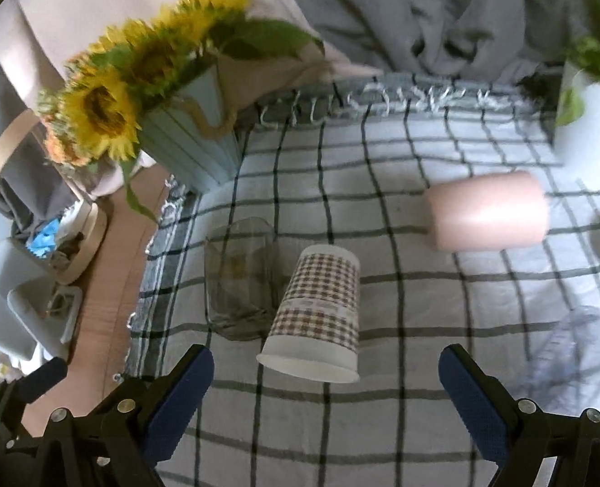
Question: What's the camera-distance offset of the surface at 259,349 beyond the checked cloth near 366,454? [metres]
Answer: Just about 0.073 m.

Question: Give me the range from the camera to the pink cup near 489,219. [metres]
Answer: Roughly 0.186 m.

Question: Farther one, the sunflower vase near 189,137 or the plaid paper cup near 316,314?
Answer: The sunflower vase is deeper.

